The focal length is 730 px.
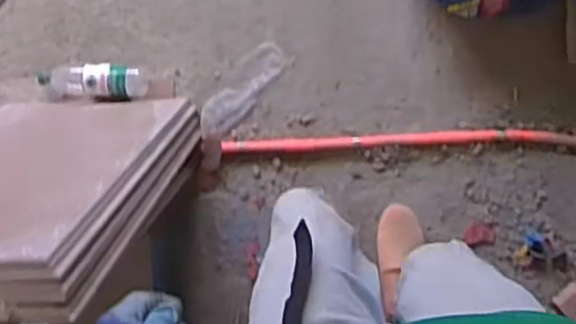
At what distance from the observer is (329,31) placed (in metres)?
1.42

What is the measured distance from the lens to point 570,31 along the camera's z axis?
136.5 cm

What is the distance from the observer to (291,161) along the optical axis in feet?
4.77

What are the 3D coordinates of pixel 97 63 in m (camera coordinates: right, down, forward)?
(-0.374, -0.193, 1.423)

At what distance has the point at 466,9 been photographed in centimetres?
129.7

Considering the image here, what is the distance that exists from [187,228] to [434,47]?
604mm

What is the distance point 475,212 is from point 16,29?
995 mm

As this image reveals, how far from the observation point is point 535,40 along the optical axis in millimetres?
1343

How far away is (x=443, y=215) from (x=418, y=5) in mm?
410

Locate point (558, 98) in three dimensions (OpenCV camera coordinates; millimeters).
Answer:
(506, -118, 1356)

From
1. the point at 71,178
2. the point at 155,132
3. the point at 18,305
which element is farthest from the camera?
the point at 155,132

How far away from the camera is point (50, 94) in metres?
1.47

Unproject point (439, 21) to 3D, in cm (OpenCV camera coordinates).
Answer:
(28.8, -26.7, 137.3)

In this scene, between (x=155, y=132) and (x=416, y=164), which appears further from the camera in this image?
(x=416, y=164)

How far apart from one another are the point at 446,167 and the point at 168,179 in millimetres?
558

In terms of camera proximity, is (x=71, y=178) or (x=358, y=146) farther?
(x=358, y=146)

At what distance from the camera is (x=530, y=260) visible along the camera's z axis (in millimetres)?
1411

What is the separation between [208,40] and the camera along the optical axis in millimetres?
1448

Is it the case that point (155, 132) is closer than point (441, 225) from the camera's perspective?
Yes

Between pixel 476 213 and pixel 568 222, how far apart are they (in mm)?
172

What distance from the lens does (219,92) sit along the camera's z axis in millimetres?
1453

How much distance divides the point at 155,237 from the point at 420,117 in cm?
55.7

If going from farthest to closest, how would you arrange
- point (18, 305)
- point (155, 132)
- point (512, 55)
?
point (512, 55), point (155, 132), point (18, 305)
